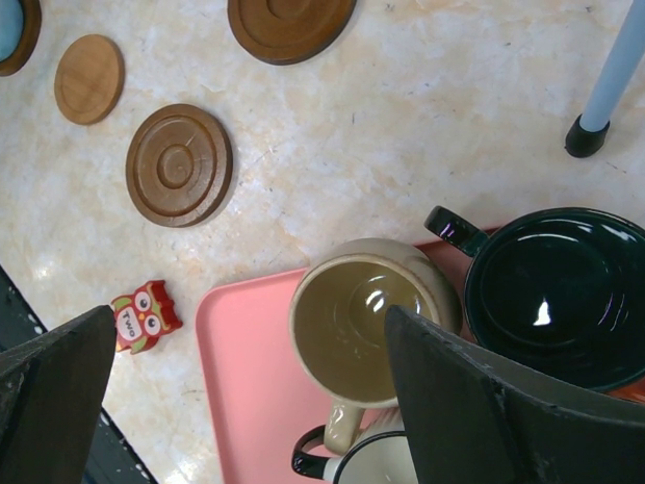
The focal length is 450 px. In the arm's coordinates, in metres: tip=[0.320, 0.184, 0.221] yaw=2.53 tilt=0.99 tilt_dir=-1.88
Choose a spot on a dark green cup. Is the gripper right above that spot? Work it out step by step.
Dark green cup: at (574, 291)
Where the gripper would land: (347, 297)
Gap right in the picture ≈ 0.129 m
Gap up in the picture ≈ 0.004 m
Picture right, in the arm's axes = (cos(yaw), sin(yaw)) = (cos(2.53), sin(2.53)) = (-0.819, 0.574)
Picture up, in the arm's axes = (-sin(yaw), cos(yaw)) = (-0.574, -0.819)
Move = gap right · picture right + gap up · picture up = 0.129 · (-0.819, 0.574) + 0.004 · (-0.574, -0.819) = (-0.108, 0.071) m
Goal = tip + move = (0.320, 0.184) + (-0.108, 0.071) = (0.212, 0.255) m
Distance to move = √((-0.108)² + 0.071²) = 0.129 m
Lined up (within 0.02 m)? 0.129 ≥ 0.02, so no
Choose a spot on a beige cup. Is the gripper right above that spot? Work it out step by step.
Beige cup: at (376, 273)
Where the gripper would land: (347, 297)
Gap right in the picture ≈ 0.019 m
Gap up in the picture ≈ 0.015 m
Picture right, in the arm's axes = (cos(yaw), sin(yaw)) = (cos(2.53), sin(2.53)) = (-0.819, 0.574)
Picture up, in the arm's axes = (-sin(yaw), cos(yaw)) = (-0.574, -0.819)
Move = gap right · picture right + gap up · picture up = 0.019 · (-0.819, 0.574) + 0.015 · (-0.574, -0.819) = (-0.024, -0.001) m
Goal = tip + move = (0.320, 0.184) + (-0.024, -0.001) = (0.296, 0.183) m
Distance to move = √((-0.024)² + (-0.001)²) = 0.024 m
Lined up (within 0.02 m)? 0.024 ≥ 0.02, so no
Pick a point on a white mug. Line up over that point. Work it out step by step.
White mug: at (372, 473)
Where the gripper would land: (347, 297)
Gap right in the picture ≈ 0.021 m
Gap up in the picture ≈ -0.093 m
Picture right, in the arm's axes = (cos(yaw), sin(yaw)) = (cos(2.53), sin(2.53)) = (-0.819, 0.574)
Picture up, in the arm's axes = (-sin(yaw), cos(yaw)) = (-0.574, -0.819)
Move = gap right · picture right + gap up · picture up = 0.021 · (-0.819, 0.574) + (-0.093) · (-0.574, -0.819) = (0.036, 0.088) m
Goal = tip + move = (0.320, 0.184) + (0.036, 0.088) = (0.356, 0.272) m
Distance to move = √(0.036² + 0.088²) = 0.095 m
Lined up already (within 0.02 m)? 0.095 ≥ 0.02, so no
